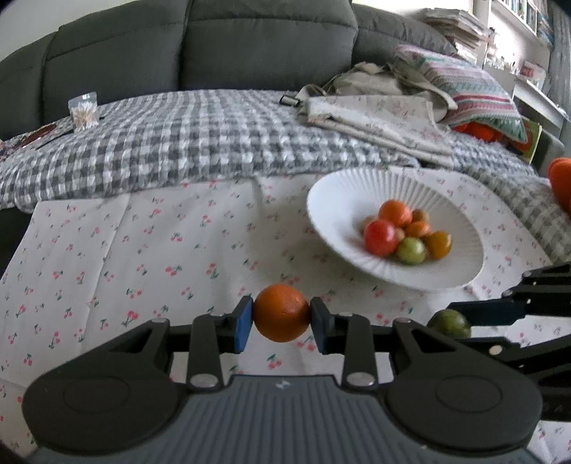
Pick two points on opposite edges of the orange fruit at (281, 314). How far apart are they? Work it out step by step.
Actual size ≈ 3.3 cm
Edge pixels: (281, 283), (281, 342)
Size in the image = 342 − 283 = 59 px
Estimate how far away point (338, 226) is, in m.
0.279
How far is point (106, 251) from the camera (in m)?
0.261
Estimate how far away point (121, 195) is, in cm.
34.0
